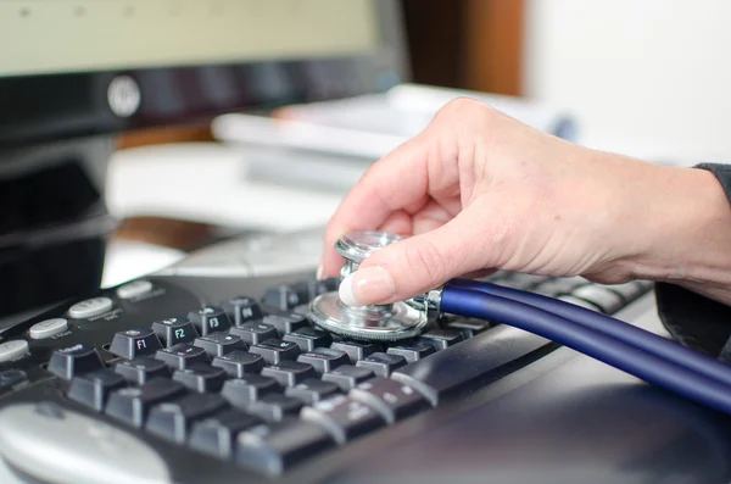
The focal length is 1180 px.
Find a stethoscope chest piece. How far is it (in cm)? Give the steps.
Pixel: (366, 315)
Opposite edges: (342, 237), (381, 340)
Size in the image = sqrt((381 - 342)**2 + (340 - 237)**2) = 110 px
Actual size ~ 4.4 cm
Distance from the camera = focal length * actual size / size in the image = 1180 * 4.4 / 110 = 47.2 cm
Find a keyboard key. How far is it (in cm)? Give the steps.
Pixel: (473, 363)
Opposite edges: (391, 378), (546, 339)
Size in the image = sqrt((546 - 391)**2 + (378 - 339)**2) = 160 px
Actual size ~ 5.9 cm
Distance from the camera = focal length * actual size / size in the image = 1180 * 5.9 / 160 = 43.5 cm
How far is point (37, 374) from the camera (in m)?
0.416
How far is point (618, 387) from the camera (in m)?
0.434
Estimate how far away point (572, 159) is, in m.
0.490
